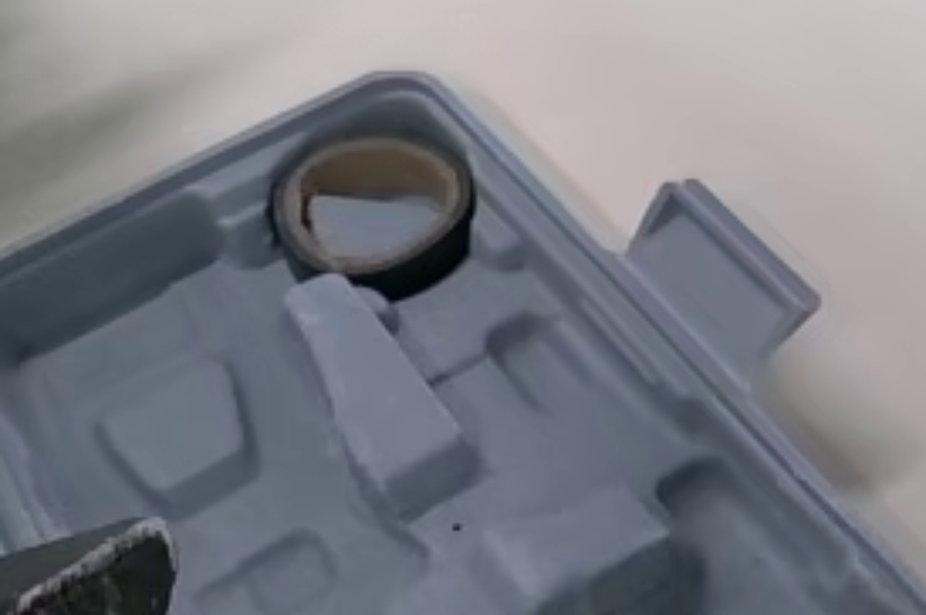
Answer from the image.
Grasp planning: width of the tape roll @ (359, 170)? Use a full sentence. The physical width of the tape roll @ (359, 170) comes out to 4.3 centimetres.
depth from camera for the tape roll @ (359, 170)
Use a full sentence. The z-distance from the camera to the tape roll @ (359, 170) is 28.8 centimetres.
